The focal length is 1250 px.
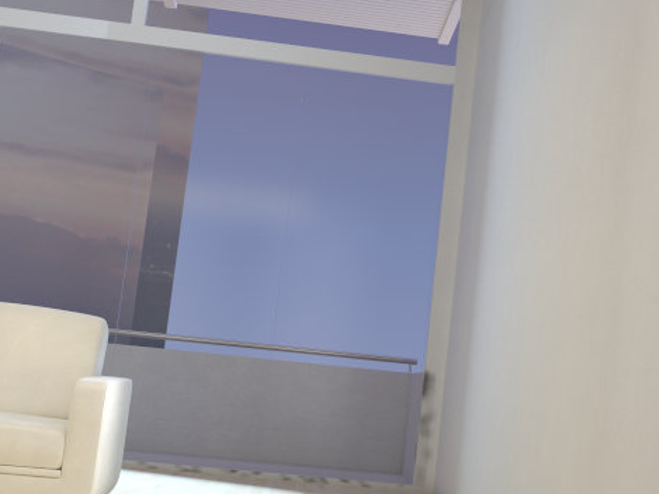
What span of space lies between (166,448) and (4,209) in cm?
186

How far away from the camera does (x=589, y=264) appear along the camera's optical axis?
4.18 m

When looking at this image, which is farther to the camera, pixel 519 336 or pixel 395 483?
pixel 395 483

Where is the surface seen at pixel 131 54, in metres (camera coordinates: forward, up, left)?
(8.45, 1.28, 1.30)

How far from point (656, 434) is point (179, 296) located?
17.9 ft

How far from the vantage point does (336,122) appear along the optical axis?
8435 millimetres

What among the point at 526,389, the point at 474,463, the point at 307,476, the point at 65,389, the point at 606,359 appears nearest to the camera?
the point at 606,359

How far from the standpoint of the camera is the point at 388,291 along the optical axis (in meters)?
8.32

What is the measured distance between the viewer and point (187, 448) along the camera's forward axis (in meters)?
8.19

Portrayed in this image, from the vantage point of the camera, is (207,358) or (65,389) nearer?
(65,389)

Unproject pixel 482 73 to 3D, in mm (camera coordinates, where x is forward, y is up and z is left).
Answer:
(7978, 1122, -987)

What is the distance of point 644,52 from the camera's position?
3723mm

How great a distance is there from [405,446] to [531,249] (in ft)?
10.3

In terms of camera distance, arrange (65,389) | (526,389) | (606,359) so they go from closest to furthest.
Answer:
(606,359)
(526,389)
(65,389)

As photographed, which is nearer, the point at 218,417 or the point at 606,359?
the point at 606,359

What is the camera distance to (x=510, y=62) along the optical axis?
670 centimetres

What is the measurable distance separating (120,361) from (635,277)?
206 inches

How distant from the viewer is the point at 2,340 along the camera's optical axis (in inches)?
224

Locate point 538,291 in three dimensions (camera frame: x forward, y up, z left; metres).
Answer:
(5.08, -0.18, -0.86)

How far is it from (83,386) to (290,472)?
3.30 meters

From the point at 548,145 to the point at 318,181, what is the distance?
3.31 meters

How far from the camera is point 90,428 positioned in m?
5.06

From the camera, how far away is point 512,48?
6708 mm
